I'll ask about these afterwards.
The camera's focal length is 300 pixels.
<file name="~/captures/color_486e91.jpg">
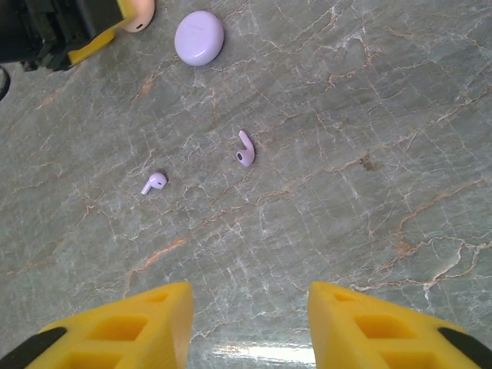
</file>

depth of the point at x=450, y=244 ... 19.8 centimetres
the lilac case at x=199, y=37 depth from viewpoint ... 27.1 centimetres
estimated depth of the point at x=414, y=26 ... 21.8 centimetres
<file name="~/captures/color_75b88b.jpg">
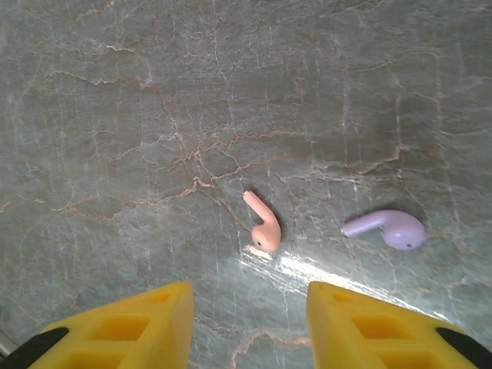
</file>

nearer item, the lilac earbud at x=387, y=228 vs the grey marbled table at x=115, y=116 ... the lilac earbud
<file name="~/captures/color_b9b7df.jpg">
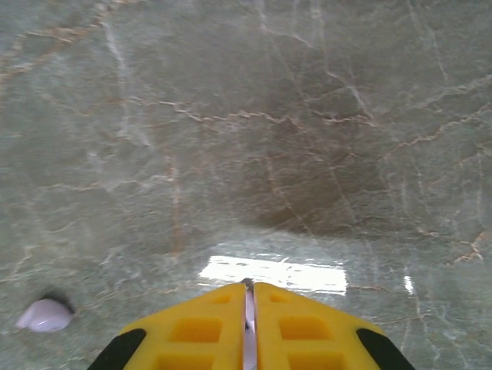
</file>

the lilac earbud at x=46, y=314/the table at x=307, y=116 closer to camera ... the table
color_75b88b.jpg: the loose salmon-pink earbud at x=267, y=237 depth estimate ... 14.7 centimetres
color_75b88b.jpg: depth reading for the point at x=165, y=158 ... 18.2 centimetres
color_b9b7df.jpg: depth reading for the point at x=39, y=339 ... 15.9 centimetres
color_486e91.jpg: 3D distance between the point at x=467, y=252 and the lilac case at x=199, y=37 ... 27.0 centimetres
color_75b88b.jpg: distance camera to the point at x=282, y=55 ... 14.0 centimetres
